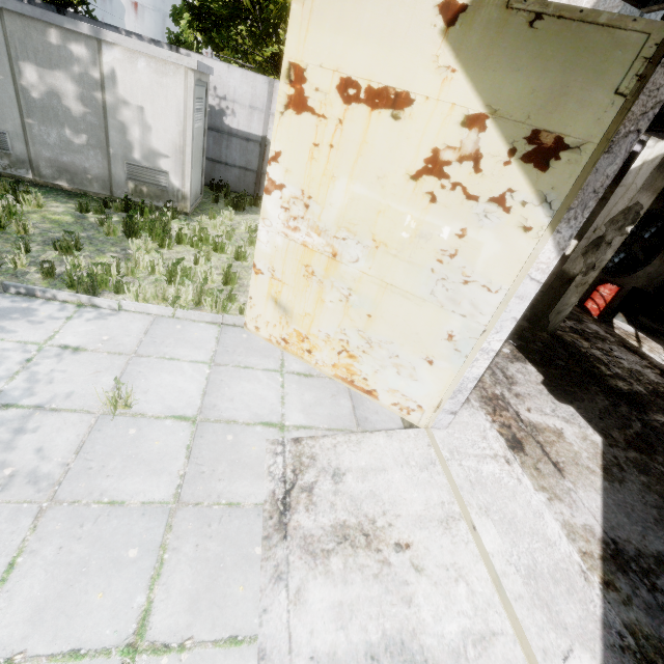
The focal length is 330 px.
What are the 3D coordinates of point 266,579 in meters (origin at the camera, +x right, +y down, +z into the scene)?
(-0.55, 2.05, 2.75)

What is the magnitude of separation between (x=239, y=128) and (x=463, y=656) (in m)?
13.5

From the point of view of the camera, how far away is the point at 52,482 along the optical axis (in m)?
2.93

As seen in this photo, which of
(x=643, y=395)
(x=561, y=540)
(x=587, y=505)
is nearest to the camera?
(x=561, y=540)

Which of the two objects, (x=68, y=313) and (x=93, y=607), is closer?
(x=93, y=607)

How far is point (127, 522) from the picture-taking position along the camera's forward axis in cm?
283

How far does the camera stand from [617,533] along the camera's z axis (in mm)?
3588

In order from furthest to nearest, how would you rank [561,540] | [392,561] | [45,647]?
1. [561,540]
2. [392,561]
3. [45,647]

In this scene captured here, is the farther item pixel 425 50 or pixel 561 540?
pixel 561 540

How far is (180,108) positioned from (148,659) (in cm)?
955

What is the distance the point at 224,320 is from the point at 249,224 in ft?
17.7

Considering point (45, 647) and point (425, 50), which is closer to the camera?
point (45, 647)

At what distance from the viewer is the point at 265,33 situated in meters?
10.4

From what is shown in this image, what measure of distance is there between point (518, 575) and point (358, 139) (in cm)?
421

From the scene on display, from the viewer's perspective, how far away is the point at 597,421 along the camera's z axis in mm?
5305

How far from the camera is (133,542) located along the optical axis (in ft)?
8.95

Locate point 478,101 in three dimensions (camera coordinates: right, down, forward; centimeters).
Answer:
(117, -183, 264)

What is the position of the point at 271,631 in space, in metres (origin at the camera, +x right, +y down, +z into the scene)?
(-0.45, 2.24, 2.48)

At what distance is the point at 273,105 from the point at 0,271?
9.42m

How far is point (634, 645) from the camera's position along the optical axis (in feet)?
8.87

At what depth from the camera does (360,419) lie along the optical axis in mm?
4539

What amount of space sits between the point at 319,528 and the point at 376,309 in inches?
89.4

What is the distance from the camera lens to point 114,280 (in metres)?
5.71
